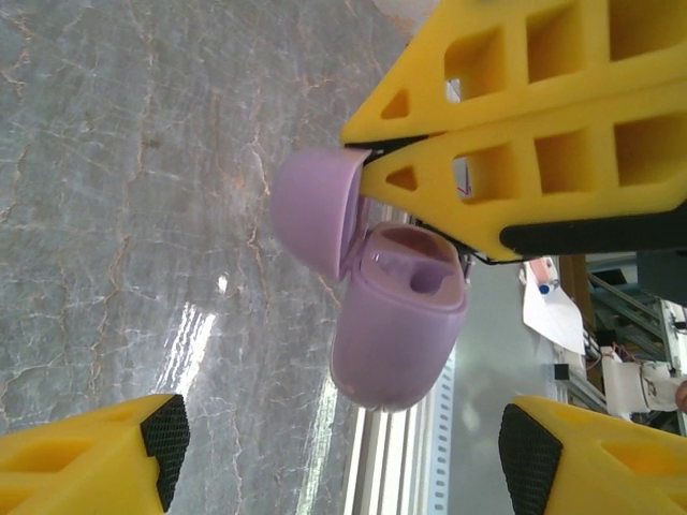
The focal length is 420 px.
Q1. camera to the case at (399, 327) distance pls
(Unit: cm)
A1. 6.5 centimeters

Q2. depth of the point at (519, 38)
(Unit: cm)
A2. 6.7 centimeters

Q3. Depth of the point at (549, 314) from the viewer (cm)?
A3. 78.3 centimeters

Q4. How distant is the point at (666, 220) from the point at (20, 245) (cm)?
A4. 24.6 centimeters

